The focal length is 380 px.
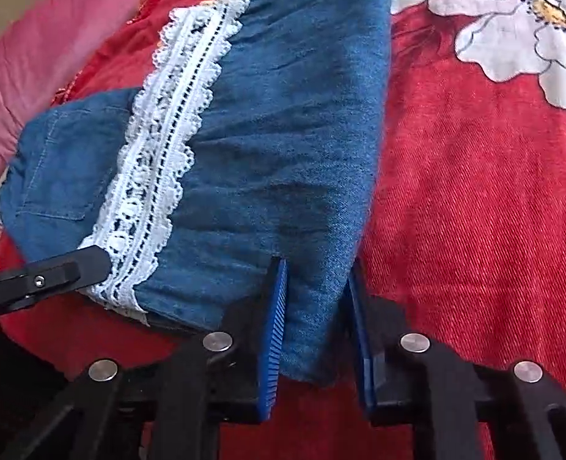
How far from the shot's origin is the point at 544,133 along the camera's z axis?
106 mm

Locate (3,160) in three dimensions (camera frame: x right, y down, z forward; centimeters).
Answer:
(-62.6, -12.5, 65.5)

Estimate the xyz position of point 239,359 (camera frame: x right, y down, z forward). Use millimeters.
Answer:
(-10, 29, 81)

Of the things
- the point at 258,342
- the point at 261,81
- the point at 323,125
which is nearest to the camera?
the point at 258,342

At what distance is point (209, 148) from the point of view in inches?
6.83

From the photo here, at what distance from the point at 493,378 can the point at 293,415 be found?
76 millimetres

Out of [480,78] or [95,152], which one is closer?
[480,78]

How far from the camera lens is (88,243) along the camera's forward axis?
0.190 meters

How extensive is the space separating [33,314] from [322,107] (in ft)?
1.017

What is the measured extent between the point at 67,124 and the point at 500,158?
1.044ft

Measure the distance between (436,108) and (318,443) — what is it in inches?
5.29

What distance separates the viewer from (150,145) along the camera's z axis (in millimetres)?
197

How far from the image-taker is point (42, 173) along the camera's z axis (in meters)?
0.269

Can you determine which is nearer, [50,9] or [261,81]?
[261,81]

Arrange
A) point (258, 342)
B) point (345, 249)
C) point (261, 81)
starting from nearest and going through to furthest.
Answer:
point (258, 342) → point (345, 249) → point (261, 81)

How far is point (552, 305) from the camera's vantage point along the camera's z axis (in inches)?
3.36

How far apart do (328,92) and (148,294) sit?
0.116 m

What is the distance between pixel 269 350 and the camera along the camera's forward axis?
0.084 metres

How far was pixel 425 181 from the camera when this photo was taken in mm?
125

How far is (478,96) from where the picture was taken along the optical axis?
0.416ft

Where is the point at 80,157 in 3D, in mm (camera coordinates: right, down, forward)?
(-164, -53, 268)
